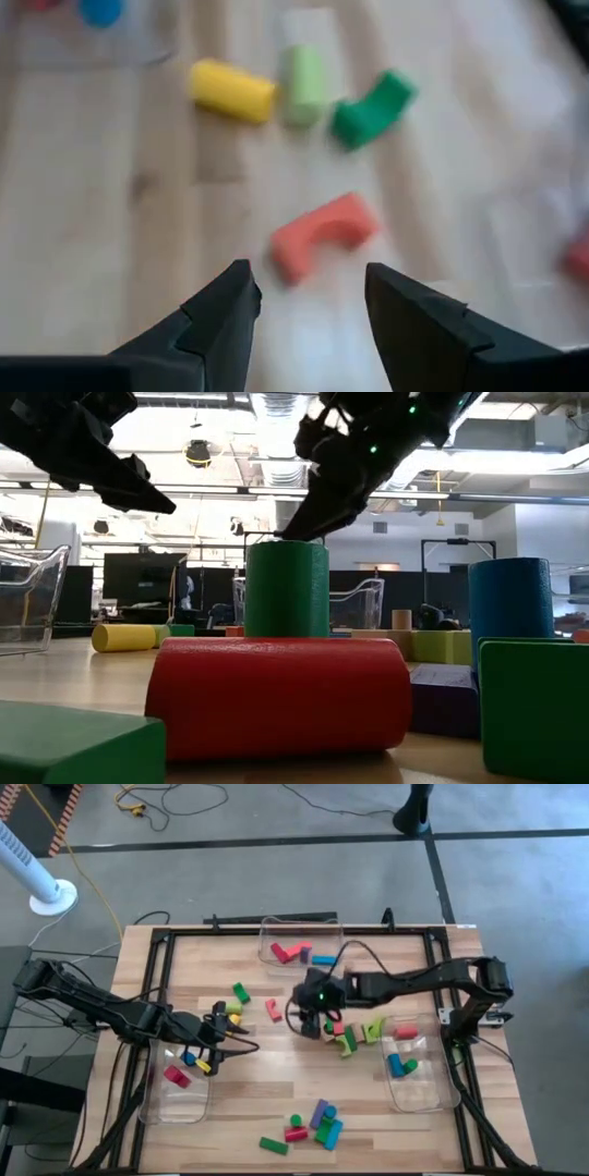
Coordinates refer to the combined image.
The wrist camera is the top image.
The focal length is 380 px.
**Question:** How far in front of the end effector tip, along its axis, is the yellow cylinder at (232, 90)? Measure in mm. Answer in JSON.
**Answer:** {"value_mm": 194}

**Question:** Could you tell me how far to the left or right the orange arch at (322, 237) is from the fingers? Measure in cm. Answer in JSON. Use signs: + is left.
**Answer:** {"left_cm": -1.7}

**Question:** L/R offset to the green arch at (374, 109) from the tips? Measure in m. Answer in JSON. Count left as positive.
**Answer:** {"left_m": -0.062}

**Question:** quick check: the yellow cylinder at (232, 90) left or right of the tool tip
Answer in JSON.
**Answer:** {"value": "left"}

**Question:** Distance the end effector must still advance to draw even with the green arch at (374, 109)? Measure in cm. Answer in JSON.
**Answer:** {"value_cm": 20.1}

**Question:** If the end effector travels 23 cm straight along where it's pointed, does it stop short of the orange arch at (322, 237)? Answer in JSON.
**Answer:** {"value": false}

